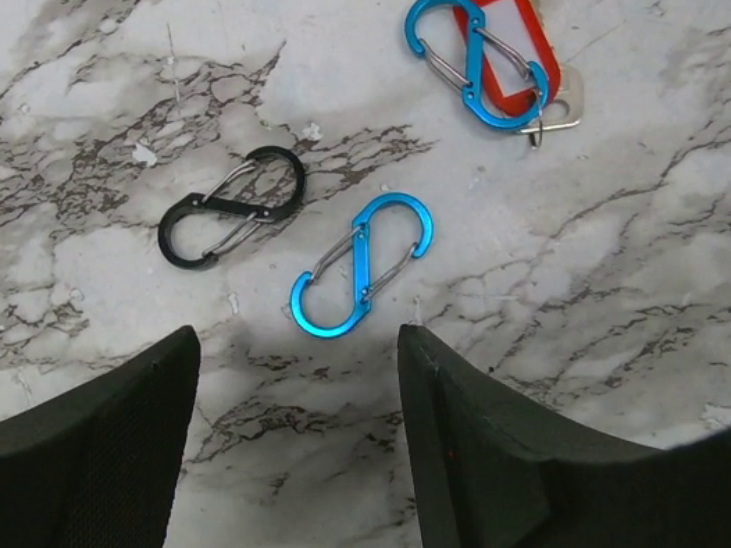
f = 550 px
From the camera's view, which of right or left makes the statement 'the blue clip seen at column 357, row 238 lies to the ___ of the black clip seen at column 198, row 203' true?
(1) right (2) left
1
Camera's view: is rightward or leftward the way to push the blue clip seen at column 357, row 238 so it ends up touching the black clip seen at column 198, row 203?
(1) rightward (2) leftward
2
